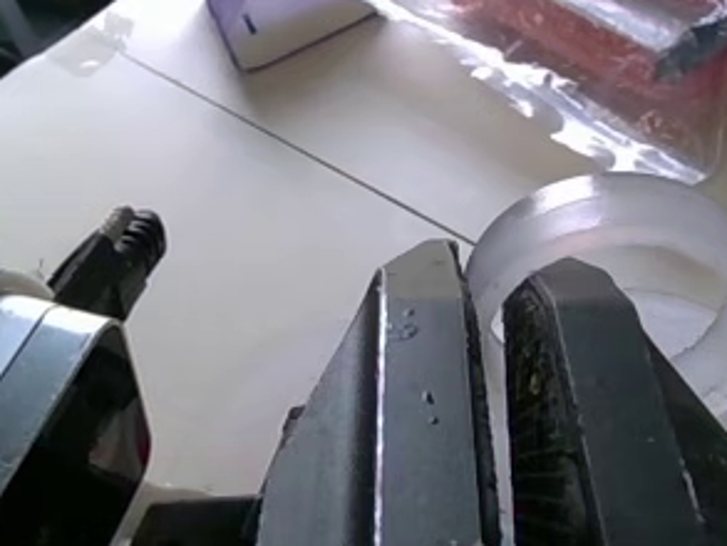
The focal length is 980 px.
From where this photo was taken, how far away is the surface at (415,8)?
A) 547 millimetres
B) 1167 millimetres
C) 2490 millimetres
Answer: A
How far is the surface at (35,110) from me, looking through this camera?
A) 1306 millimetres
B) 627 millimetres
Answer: B
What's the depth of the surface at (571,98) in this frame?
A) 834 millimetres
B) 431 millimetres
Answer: B
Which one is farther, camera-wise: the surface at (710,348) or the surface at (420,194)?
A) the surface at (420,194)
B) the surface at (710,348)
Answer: A
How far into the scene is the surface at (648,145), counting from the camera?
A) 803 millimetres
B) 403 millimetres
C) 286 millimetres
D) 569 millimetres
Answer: B
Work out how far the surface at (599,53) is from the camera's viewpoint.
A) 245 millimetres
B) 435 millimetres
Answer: B
